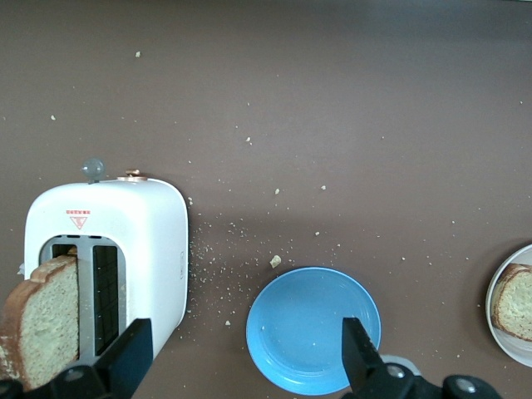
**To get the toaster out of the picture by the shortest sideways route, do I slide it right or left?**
left

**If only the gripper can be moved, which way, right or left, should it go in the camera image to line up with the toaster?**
left

